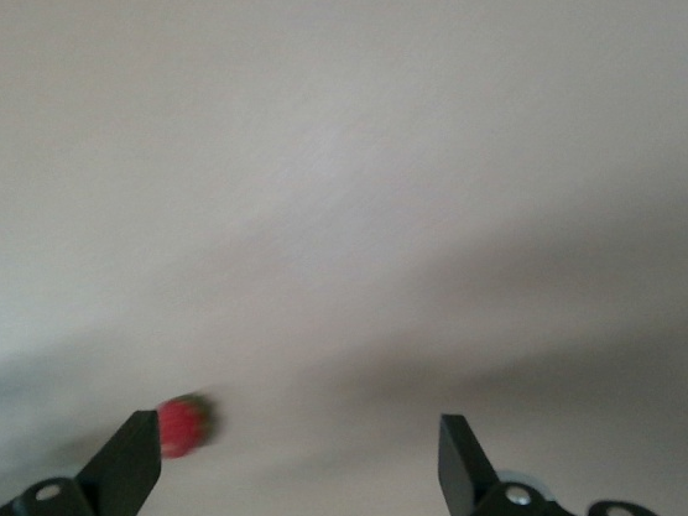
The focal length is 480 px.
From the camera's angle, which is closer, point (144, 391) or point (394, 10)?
point (394, 10)

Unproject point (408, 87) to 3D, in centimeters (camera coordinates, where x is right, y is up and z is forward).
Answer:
(3.1, 8.2, 22.8)

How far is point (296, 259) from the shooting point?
25.2 centimetres

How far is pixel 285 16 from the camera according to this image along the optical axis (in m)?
0.239

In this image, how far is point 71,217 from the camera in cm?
28.4

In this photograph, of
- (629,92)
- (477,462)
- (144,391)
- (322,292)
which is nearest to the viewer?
(477,462)

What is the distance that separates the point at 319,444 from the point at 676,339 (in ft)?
0.587

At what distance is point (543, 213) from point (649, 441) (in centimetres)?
11.4

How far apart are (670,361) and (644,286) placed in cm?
3.6

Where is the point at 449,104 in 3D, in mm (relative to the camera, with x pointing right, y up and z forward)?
(50, 72, 225)

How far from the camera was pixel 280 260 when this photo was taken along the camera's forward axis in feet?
0.834

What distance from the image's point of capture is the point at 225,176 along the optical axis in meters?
0.257

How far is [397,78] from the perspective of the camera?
22.9 centimetres

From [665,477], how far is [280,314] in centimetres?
19.7

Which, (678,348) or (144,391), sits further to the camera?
(144,391)

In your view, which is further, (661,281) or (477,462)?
(661,281)

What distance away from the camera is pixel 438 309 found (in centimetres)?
23.7

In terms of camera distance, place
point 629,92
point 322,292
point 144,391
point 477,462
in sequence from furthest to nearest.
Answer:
1. point 144,391
2. point 322,292
3. point 629,92
4. point 477,462

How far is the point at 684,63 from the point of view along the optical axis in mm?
200

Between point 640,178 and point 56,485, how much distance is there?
236mm

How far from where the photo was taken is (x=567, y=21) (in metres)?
0.209

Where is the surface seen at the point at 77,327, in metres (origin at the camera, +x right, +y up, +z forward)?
(-0.165, -0.043, 0.291)

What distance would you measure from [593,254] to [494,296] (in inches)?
1.86
